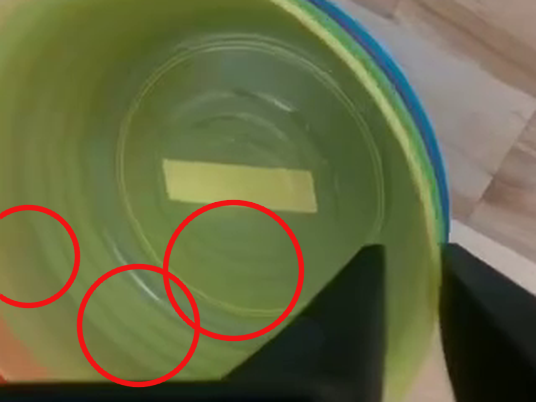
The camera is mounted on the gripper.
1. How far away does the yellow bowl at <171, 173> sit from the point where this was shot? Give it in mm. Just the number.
163
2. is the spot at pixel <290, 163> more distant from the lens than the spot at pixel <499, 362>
yes
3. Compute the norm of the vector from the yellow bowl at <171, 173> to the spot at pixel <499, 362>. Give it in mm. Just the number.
116
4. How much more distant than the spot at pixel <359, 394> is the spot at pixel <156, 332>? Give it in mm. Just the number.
100
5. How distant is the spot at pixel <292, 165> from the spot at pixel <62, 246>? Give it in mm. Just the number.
65
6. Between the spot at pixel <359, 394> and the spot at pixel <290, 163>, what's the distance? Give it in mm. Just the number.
98
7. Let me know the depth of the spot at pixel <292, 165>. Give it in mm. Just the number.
152
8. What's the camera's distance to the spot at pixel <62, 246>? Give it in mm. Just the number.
158
